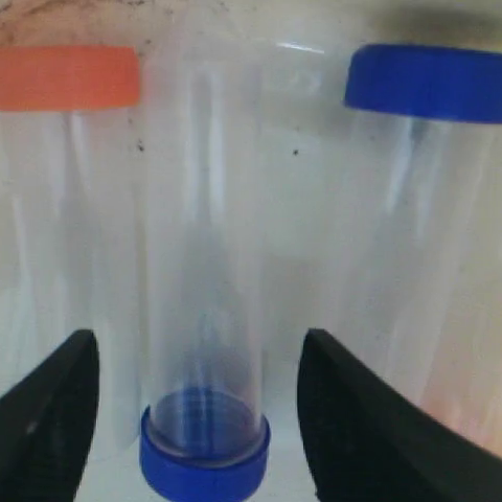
**Is it true that the orange cap at (62, 77) is anywhere but the right half of the image?**
Yes.

**Sweeping your eyes across this photo in one direction, from which side, left or right, should you start so that the orange cap at (62, 77) is seen before the blue cap at (414, 81)?**
Left.

